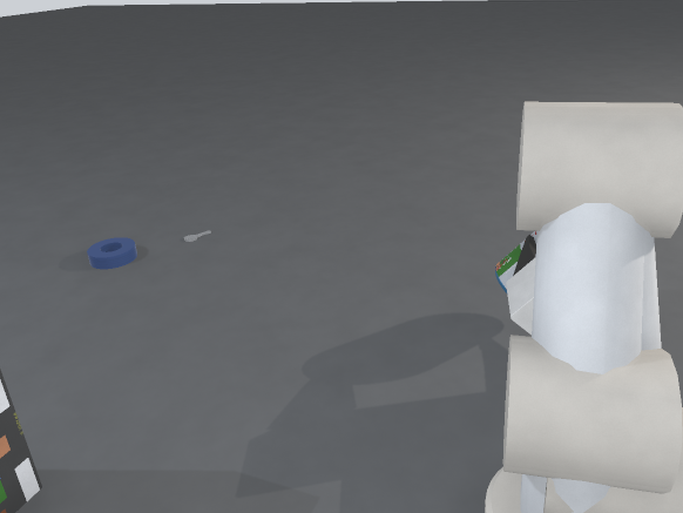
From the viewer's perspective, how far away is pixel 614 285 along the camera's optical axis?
0.375 meters

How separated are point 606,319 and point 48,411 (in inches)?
21.12

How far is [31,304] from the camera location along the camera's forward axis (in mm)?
825

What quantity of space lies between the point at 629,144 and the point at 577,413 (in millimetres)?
165

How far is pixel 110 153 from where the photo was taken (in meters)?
1.430

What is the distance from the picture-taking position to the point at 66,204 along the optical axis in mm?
1147

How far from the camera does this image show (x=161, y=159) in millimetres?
1369

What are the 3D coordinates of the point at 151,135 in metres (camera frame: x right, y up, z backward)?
(-0.477, 0.306, -1.550)

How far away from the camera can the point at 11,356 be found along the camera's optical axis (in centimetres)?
72.2

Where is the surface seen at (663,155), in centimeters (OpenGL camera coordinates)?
(19.3, 6.1, -36.1)

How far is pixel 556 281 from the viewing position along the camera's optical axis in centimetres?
38.9

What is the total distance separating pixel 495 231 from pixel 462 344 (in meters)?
0.305

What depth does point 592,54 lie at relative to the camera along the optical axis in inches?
88.79

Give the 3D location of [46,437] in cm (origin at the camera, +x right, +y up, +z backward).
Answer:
(-28.0, -17.1, -59.9)

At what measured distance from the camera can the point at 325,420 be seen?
59.5cm
